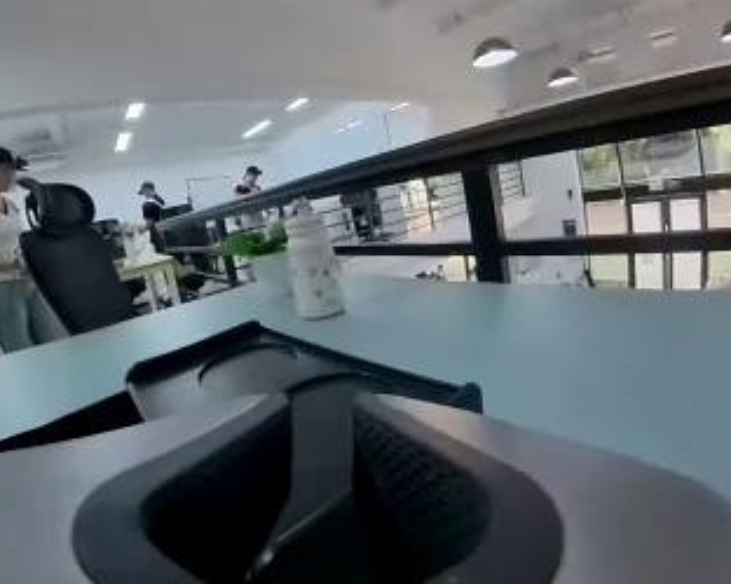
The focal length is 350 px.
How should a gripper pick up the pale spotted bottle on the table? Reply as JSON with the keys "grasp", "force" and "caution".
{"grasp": "around the sides of the body, keeping it upright", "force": "gentle but firm", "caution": "avoid knocking the potted plant beside it"}
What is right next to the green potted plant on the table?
A pale spotted bottle
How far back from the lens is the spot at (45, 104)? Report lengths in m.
Around 1.89 m.
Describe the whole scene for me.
The camera looks over a pale blue-green tabletop with a black tray, a light spotted bottle and a green plant in a pale pot, and part of the gripper fills the foreground. Behind the table are a dark railing, a black office chair and a few people wearing dark caps. The room is bright, with white walls, ceiling lights and large windows on the right.
